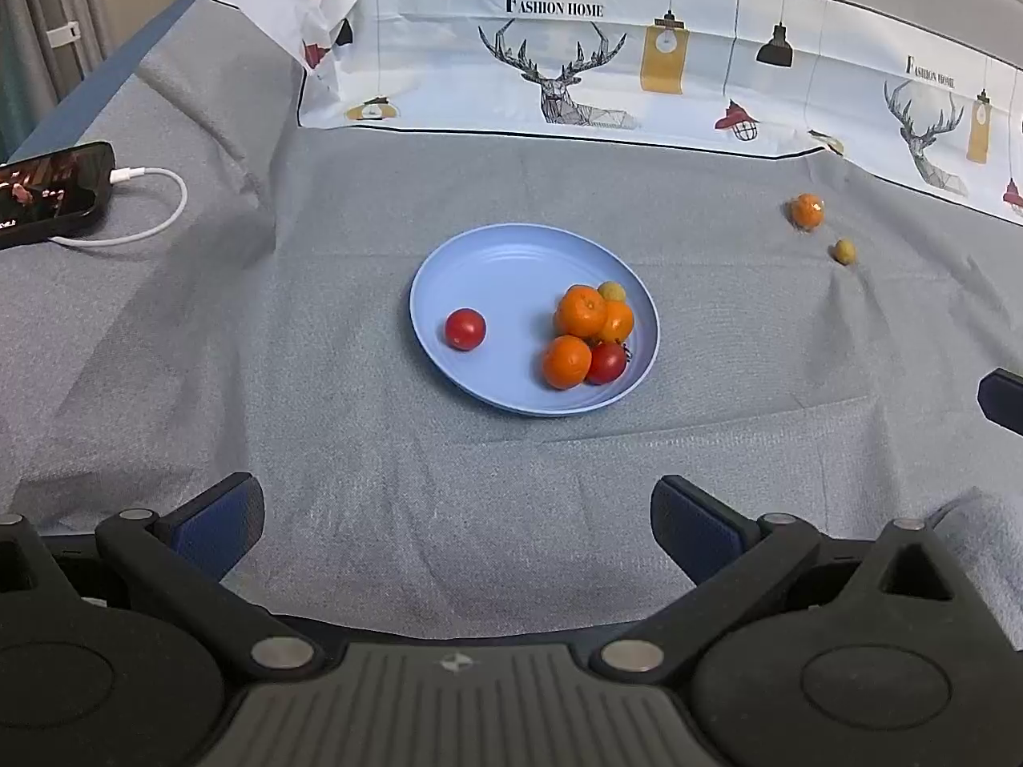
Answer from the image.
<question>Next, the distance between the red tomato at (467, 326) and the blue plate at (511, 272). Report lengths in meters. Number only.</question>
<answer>0.085</answer>
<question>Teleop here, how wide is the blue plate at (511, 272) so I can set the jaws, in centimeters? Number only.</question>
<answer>19.3</answer>
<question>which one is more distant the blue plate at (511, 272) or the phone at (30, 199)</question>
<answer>blue plate</answer>
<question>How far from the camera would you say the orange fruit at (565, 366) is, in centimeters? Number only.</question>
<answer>41.1</answer>
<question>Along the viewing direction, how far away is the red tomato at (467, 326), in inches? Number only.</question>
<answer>17.1</answer>
